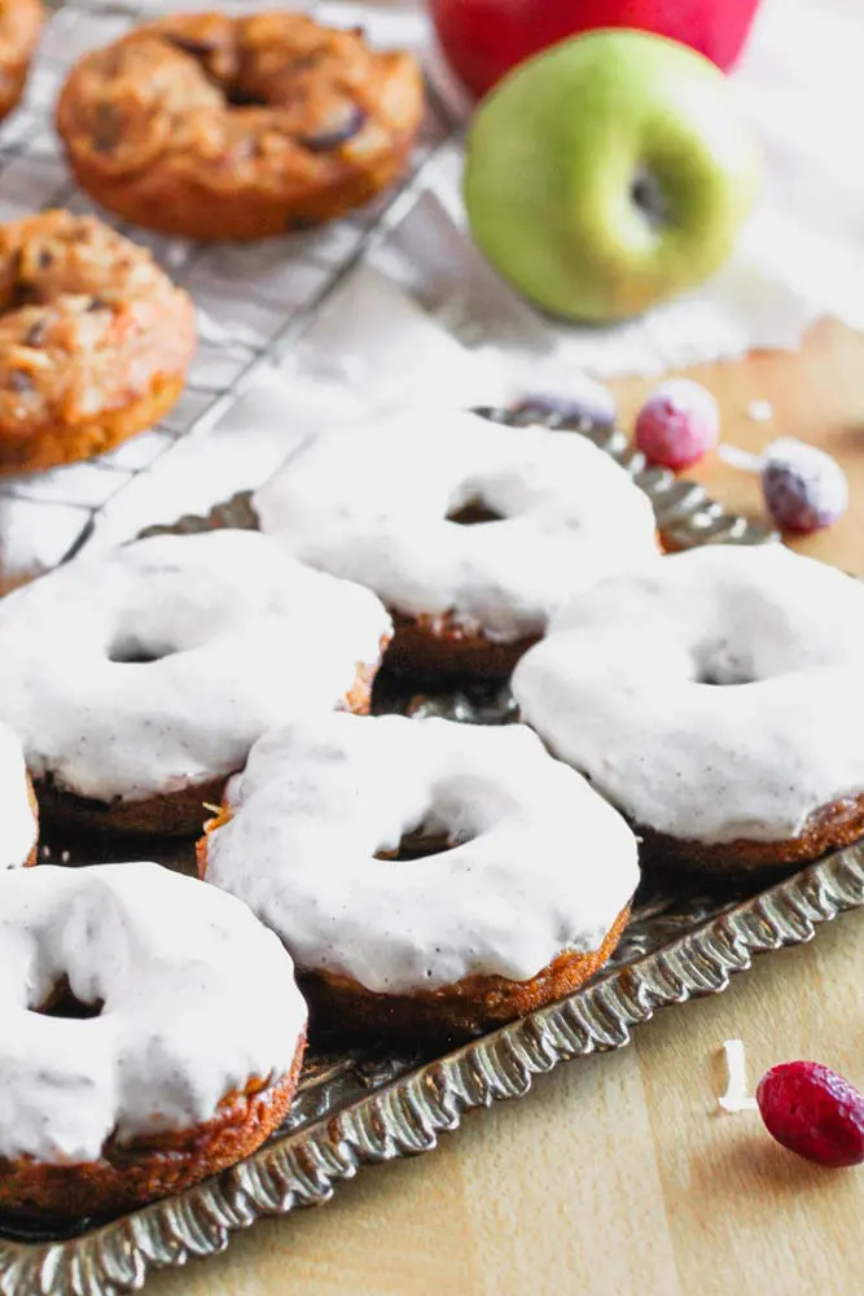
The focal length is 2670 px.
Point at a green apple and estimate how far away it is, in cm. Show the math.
Location: (610, 173)
Edge pixels: (488, 258), (732, 90)
Size in the image = √((732 - 488)² + (258 - 90)²) = 296 px
Physical size ≈ 7.7 cm
Depth = focal length · physical size / size in the image = 2670 · 7.7 / 296 = 69.5 cm
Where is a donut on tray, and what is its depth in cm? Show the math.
Location: (424, 870)
Edge pixels: (210, 823), (626, 916)
Size in the image = √((626 - 210)² + (916 - 823)²) = 426 px
Physical size ≈ 7.6 cm
Depth = focal length · physical size / size in the image = 2670 · 7.6 / 426 = 47.6 cm
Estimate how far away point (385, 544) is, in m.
0.555
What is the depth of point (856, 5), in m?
0.860
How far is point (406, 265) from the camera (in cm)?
74.6
